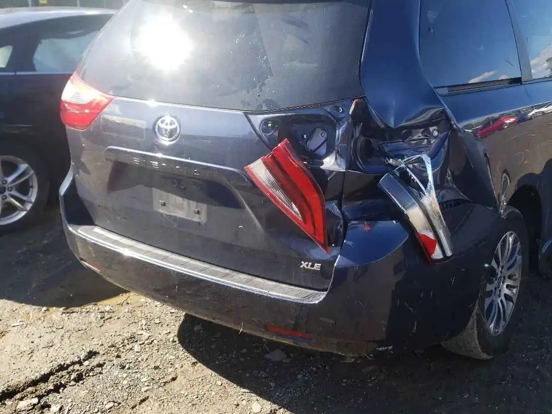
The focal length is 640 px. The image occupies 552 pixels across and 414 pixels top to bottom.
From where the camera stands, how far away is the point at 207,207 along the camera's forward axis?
8.70ft

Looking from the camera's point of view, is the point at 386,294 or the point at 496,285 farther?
the point at 496,285

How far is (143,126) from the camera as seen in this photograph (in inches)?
108

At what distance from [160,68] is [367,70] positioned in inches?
37.8

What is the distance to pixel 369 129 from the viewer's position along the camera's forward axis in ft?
7.61

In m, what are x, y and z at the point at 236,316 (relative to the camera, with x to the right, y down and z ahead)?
(-0.15, 0.44, 2.62)

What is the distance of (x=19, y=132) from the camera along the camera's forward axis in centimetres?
483

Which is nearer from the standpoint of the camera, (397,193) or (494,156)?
(397,193)

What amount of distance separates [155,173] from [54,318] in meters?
1.42

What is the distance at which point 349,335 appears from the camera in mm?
2424

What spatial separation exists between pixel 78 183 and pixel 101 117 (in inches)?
17.6

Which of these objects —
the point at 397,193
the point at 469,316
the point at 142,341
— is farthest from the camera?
the point at 142,341

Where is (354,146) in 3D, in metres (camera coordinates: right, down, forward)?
(0.28, -0.22, 2.30)

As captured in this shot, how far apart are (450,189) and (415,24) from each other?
70cm

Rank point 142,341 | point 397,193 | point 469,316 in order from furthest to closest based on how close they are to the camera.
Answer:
point 142,341, point 469,316, point 397,193

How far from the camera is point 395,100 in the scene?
238 cm

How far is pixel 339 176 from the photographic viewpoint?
231 centimetres

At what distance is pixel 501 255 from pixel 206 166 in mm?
1514

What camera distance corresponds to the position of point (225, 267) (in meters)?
2.67

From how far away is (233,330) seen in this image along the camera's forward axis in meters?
3.54

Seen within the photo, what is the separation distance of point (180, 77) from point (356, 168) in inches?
35.9

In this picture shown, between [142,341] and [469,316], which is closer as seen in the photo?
[469,316]

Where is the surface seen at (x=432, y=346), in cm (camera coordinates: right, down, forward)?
(81, 72, 329)
